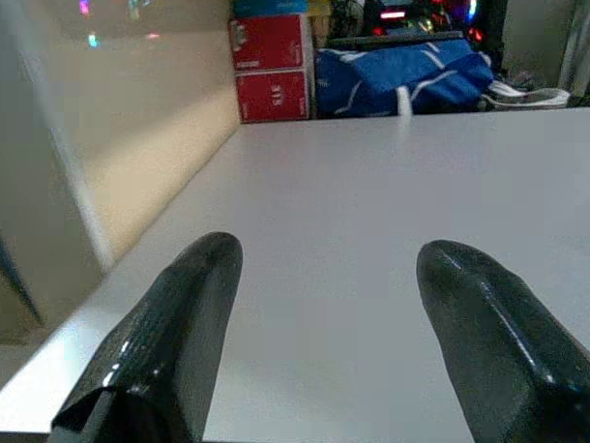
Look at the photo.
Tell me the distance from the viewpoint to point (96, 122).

34.9 centimeters

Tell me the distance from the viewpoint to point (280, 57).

79.6 centimeters

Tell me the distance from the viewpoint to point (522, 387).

6.1 centimeters

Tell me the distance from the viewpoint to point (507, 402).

6.6 centimeters

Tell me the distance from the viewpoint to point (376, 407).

22.0 centimeters

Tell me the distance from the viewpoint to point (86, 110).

33.7 centimeters

